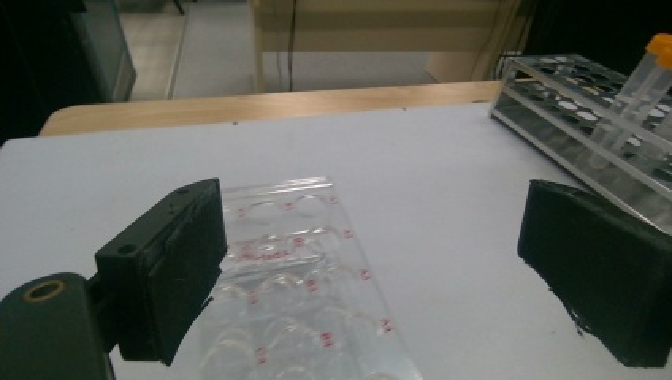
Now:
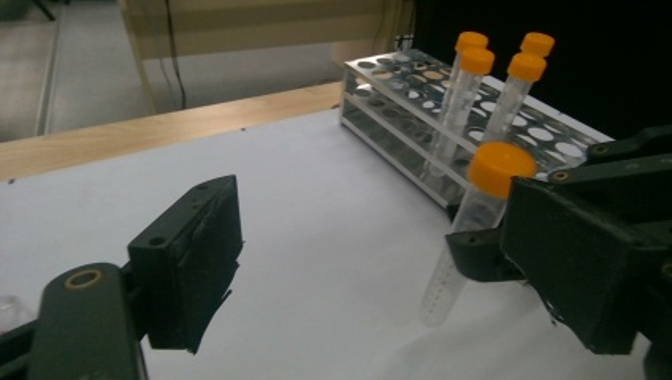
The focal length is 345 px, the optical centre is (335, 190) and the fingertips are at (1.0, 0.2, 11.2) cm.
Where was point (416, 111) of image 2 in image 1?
[590, 105]
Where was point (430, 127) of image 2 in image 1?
[600, 121]
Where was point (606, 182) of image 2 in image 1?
out of view
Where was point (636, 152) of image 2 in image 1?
out of view
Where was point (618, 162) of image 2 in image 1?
out of view
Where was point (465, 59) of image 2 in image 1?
[665, 56]
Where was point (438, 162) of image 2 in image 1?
[606, 152]
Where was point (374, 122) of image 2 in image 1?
[534, 114]
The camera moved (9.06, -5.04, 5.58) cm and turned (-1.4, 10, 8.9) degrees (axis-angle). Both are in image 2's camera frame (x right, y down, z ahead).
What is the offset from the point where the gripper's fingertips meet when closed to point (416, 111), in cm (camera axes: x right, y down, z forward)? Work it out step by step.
In image 1: (590, 105)
Lens distortion: small
With the camera's turn undone = (590, 105) rotated by (1.4, -10, -8.9) degrees = (494, 74)
Disparity in x = 494 - 416 = 78 px
Pixels from centre = 494 - 335 = 159 px
Depth = (focal length * move right - pixels from centre * move ahead) / disparity = (345 * 9.06 - 159 * 5.58) / 78 = (3125.7 - 887.22) / 78 = 2238.48 / 78 = 28.7 cm
Right of the camera = (x - centre x) * depth / focal length = (416 - 335) * 28.7 / 345 = 6.7 cm
Down from the camera = (y - centre y) * depth / focal length = (111 - 190) * 28.7 / 345 = -6.6 cm
From the fingertips = (right, down, depth) - fingertips = (6.7, -6.6, 28.7) - (1.0, 0.2, 11.2) = (5.7, -6.8, 17.5) cm
Between the fingers? no
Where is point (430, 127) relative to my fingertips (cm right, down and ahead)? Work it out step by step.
In image 1: (600, 121)
Lens distortion: small
With the camera's turn undone = (600, 121) rotated by (1.4, -10, -8.9) degrees = (504, 88)
Disparity in x = 504 - 430 = 74 px
Pixels from centre = 504 - 335 = 169 px
Depth = (focal length * move right - pixels from centre * move ahead) / disparity = (345 * 9.06 - 169 * 5.58) / 74 = (3125.7 - 943.02) / 74 = 2182.68 / 74 = 29.5 cm
Right of the camera = (x - centre x) * depth / focal length = (430 - 335) * 29.5 / 345 = 8.1 cm
Down from the camera = (y - centre y) * depth / focal length = (127 - 190) * 29.5 / 345 = -5.4 cm
From the fingertips = (right, down, depth) - fingertips = (8.1, -5.4, 29.5) - (1.0, 0.2, 11.2) = (7.1, -5.6, 18.3) cm
Between the fingers? no
